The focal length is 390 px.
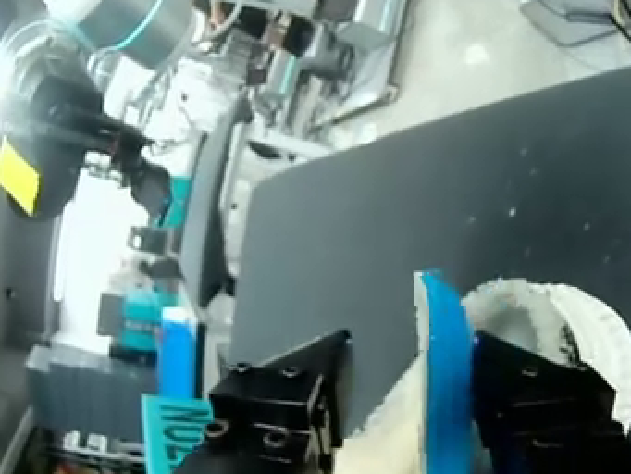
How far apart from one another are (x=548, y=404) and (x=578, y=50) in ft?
3.402

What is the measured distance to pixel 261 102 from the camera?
10.757 feet

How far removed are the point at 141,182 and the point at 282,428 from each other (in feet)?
0.716

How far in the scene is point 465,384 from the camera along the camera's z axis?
0.090 meters

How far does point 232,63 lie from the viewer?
4.101 meters

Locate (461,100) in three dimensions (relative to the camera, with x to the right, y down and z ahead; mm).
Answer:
(520, -499, 1292)

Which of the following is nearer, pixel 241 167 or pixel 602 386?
pixel 602 386

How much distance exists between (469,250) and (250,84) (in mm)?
3480

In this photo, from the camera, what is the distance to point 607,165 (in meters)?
0.127

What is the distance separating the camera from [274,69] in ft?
10.026

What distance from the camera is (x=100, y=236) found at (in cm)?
510.4

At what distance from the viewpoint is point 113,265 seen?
17.032 feet

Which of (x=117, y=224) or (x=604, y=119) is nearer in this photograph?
(x=604, y=119)

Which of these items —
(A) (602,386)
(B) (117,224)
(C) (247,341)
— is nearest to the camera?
(A) (602,386)

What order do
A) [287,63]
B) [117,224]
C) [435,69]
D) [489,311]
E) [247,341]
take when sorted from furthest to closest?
[117,224], [287,63], [435,69], [247,341], [489,311]

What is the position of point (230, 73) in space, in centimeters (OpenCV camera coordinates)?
(-106.4, -182.7, 418.0)

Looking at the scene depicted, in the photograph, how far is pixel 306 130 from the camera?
2727 millimetres

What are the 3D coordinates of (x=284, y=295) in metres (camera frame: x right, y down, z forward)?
(-0.038, 0.067, 0.451)

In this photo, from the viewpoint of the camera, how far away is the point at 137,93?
201.7cm

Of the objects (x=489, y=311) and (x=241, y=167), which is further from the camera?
(x=241, y=167)

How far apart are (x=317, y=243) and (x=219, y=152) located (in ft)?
3.464

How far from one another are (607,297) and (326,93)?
94.68 inches

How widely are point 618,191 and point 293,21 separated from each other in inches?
94.26
